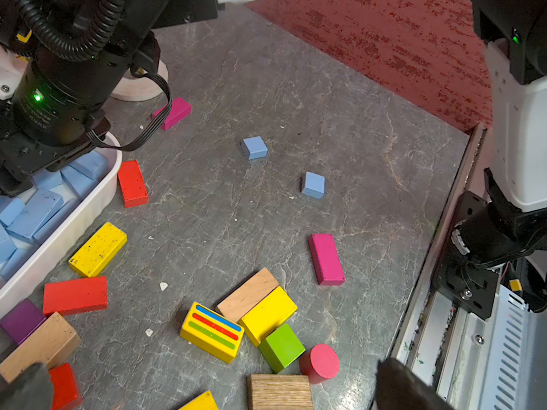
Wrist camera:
What distance is the wooden block near (40, 346) from the camera at? Measure in centimetres. Answer: 26.3 cm
Where along the depth axis is the striped block near (210, 332), counting from the camera? Measure in centimetres. Answer: 32.0 cm
From where this photo was taken, how far away is the red block near (64, 387)? Measure in centimetres. Answer: 25.5 cm
Depth to the blue cube near (254, 147), please. Measure in centimetres. Answer: 49.6 cm
